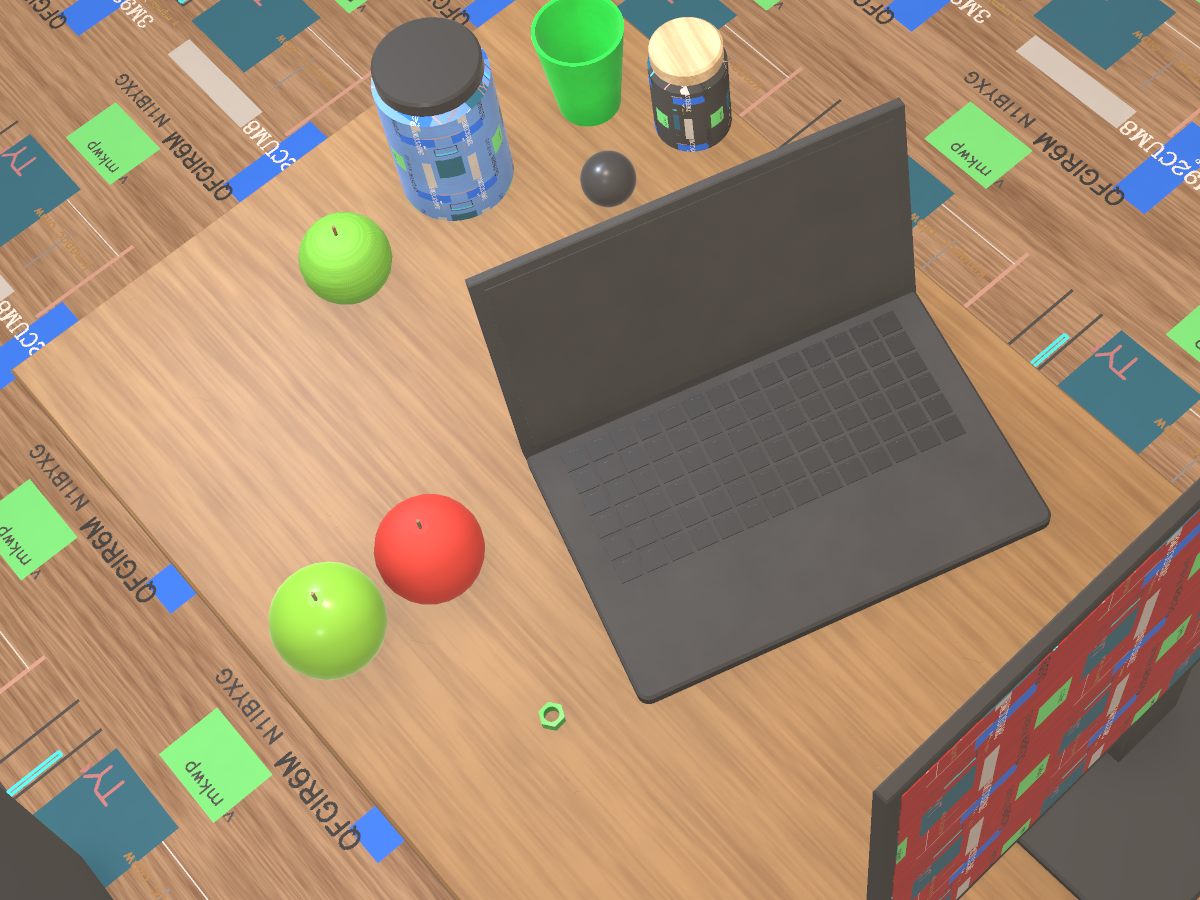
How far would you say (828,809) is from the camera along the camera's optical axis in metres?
1.304

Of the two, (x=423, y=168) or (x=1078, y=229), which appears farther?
(x=1078, y=229)

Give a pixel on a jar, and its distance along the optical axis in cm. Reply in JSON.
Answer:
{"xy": [689, 84], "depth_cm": 147.7}

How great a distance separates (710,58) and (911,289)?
0.224 m

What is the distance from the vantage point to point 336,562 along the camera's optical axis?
136.4cm

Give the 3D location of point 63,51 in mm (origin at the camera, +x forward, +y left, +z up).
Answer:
(2680, 714, 530)

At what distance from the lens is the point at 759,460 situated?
1.411 m

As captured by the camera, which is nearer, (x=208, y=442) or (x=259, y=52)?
(x=208, y=442)

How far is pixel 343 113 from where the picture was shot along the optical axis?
8.480 feet

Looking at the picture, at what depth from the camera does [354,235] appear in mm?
1474

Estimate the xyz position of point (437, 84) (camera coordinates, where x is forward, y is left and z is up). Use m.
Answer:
(1.425, 0.115, 0.259)

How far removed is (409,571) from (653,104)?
0.422 meters

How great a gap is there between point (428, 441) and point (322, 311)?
144mm

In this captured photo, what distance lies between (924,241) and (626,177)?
0.973 m

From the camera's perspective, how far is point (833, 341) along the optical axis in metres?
1.449

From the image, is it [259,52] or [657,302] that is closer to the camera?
[657,302]

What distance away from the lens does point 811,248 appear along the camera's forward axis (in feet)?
4.536

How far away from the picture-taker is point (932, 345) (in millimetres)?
1440
